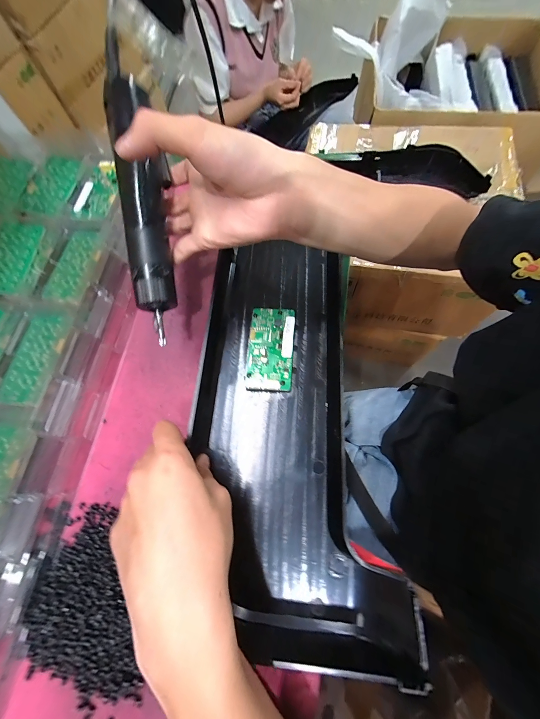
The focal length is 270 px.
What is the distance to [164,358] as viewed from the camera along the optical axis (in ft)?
1.013

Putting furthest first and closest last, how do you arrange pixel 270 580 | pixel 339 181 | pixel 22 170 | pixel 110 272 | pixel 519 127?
1. pixel 519 127
2. pixel 22 170
3. pixel 110 272
4. pixel 270 580
5. pixel 339 181

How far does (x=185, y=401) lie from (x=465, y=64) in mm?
1497

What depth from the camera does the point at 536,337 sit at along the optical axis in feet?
0.748

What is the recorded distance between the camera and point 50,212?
1.113ft

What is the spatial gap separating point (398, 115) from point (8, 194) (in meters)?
0.957

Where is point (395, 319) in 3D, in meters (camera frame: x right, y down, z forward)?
(0.374, -0.116, 0.798)

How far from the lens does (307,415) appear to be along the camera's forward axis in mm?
271

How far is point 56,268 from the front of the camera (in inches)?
12.18

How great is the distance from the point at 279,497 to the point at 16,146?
652 millimetres

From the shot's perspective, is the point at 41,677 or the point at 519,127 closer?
the point at 41,677

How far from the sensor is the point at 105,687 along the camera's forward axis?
205mm

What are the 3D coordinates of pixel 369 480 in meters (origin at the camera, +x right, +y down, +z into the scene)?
(0.145, 0.178, 0.389)

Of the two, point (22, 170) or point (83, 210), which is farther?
point (22, 170)

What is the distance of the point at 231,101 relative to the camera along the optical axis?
922 mm

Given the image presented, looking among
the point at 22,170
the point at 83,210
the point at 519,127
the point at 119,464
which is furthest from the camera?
the point at 519,127

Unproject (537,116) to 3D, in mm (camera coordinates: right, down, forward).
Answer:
(730, -658, 741)

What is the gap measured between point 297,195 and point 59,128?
1227mm

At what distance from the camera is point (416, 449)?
35.8 centimetres

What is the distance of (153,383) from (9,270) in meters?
0.209

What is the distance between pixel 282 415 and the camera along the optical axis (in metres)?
0.274

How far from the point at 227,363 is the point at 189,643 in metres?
0.216

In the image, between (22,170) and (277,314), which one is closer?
(277,314)
